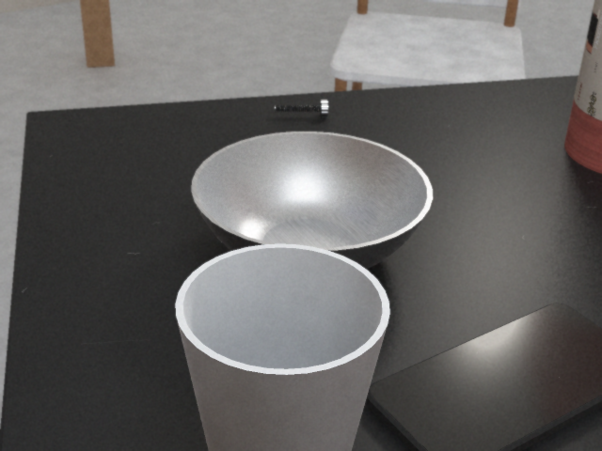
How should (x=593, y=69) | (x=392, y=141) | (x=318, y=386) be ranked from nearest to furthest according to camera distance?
1. (x=318, y=386)
2. (x=593, y=69)
3. (x=392, y=141)

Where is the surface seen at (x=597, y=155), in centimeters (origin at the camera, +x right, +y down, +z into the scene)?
(22.0, -5.2, 64.6)

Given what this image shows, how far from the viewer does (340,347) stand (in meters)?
0.391

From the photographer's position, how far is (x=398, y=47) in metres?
2.083

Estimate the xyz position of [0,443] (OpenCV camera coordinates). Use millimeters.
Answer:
(-141, 102, 408)

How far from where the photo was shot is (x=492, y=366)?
0.450 metres

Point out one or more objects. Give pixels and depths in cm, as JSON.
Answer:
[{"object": "bowl", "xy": [312, 194], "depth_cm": 58.6}]

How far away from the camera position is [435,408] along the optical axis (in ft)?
1.387

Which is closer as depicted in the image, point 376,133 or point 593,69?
point 593,69

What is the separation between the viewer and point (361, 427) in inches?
16.60

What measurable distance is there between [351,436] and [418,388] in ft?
0.259

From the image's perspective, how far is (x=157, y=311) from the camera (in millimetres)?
494

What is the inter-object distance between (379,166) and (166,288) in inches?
6.40

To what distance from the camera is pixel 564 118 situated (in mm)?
730

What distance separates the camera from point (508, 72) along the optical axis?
196.6cm

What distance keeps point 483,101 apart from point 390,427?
1.352 feet

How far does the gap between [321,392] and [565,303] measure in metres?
0.238
